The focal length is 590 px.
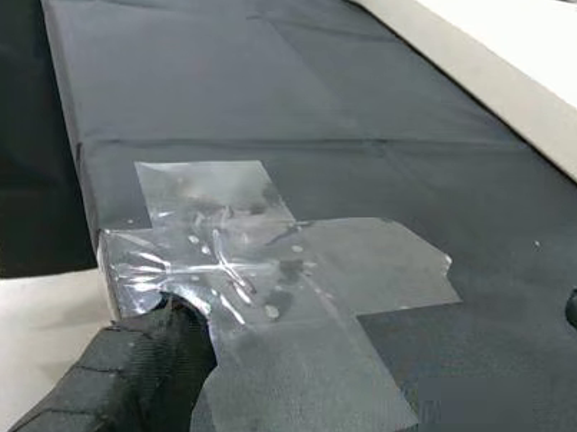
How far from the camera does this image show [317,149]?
0.300 m

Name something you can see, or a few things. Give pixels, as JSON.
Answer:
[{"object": "clear plastic wrapper", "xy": [271, 271]}]

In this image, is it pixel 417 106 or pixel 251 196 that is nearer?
pixel 251 196

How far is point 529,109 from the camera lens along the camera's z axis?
37.5cm

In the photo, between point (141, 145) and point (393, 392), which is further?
point (141, 145)

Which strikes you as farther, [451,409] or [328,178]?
[328,178]

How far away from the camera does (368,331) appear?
189mm

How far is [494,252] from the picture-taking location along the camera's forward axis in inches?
9.73

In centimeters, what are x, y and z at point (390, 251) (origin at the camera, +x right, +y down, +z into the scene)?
(4.1, 1.4, 23.2)

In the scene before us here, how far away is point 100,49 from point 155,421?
1.044 feet

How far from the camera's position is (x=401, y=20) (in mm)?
522

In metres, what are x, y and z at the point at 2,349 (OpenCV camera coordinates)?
(-0.468, 0.222, 1.005)

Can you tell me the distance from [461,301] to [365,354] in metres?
0.052

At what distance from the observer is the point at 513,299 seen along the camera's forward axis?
0.218m

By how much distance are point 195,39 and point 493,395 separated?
1.034 feet

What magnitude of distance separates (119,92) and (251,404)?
209 mm

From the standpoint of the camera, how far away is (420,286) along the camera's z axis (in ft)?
0.705

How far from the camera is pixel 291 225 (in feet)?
0.775
